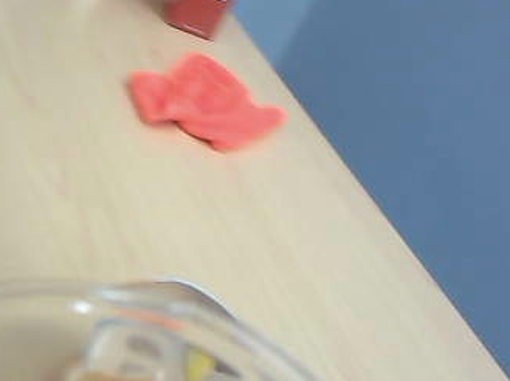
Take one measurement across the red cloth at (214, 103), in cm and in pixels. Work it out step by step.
Physical size ≈ 17.0 cm
Opposite edges: (133, 73), (277, 126)
Apparent size = sqrt((277 - 133)^2 + (126 - 73)^2) = 153 px
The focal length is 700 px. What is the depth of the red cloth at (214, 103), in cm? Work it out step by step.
Depth = focal length * physical size / apparent size = 700 * 17.0 / 153 = 77.8 cm
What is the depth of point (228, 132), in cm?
72.5
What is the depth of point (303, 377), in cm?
52.0
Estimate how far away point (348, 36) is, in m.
2.347
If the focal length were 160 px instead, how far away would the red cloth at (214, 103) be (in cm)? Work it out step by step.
Depth = focal length * physical size / apparent size = 160 * 17.0 / 153 = 17.8 cm
